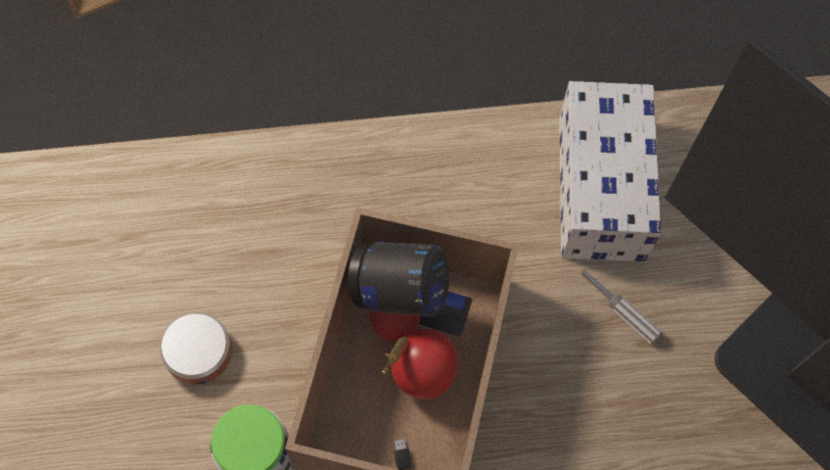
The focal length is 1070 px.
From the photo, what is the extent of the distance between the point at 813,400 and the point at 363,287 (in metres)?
0.57

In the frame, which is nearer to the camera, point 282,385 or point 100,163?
point 282,385

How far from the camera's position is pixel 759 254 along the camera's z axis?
1.24m

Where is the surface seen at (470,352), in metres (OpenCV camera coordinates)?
(0.069, 0.146, 1.335)

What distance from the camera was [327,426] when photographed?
1295 millimetres

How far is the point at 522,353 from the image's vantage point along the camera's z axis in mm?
1338

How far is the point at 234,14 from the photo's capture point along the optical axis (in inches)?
93.47

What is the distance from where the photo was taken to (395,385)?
4.319 feet

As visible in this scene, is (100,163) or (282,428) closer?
(282,428)

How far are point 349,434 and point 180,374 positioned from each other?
0.22 m

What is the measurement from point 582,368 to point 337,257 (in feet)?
1.13

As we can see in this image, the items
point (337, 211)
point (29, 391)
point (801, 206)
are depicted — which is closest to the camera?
point (801, 206)

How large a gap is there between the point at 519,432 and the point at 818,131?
20.15 inches

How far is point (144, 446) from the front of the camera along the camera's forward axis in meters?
1.28

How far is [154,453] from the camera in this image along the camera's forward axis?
1.28 meters

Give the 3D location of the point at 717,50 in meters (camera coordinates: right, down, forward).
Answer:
(0.668, -0.407, 2.354)

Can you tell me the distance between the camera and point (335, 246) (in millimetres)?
1392

